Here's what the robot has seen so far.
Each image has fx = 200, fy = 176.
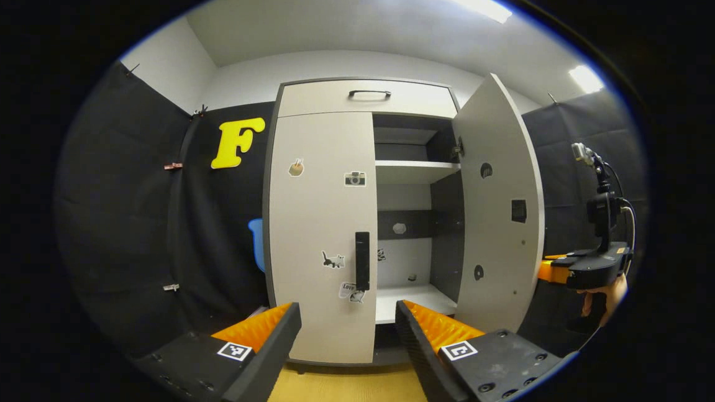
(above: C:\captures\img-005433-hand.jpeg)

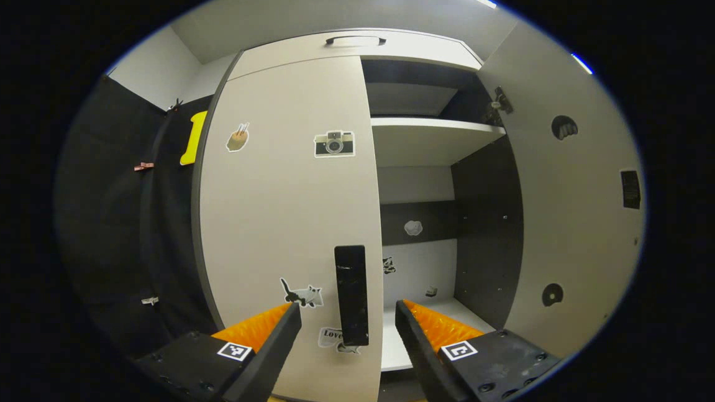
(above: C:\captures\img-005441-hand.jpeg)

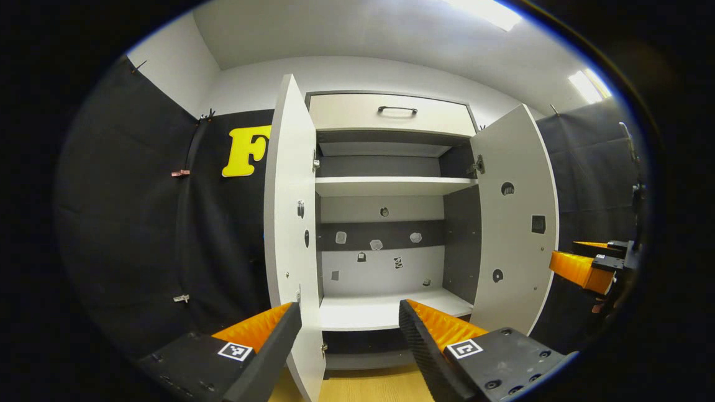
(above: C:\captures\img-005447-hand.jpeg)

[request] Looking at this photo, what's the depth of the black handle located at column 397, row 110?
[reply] 537 millimeters
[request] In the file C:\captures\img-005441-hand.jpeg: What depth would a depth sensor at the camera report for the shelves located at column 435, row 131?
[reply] 291 millimeters
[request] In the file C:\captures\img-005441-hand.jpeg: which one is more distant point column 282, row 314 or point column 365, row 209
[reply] point column 365, row 209
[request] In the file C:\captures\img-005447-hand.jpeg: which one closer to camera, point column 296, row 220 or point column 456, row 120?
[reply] point column 296, row 220
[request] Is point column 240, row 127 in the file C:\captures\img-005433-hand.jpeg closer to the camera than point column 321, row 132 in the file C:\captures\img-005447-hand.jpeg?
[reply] no
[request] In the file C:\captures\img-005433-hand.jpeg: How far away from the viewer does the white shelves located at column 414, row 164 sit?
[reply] 483 millimeters
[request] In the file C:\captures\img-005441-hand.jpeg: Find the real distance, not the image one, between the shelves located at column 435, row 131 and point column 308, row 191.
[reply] 226 millimeters
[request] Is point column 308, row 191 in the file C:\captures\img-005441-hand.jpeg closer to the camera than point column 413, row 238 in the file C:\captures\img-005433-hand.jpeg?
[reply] yes
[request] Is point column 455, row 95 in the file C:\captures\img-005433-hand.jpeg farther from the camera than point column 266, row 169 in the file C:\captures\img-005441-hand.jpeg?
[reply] yes
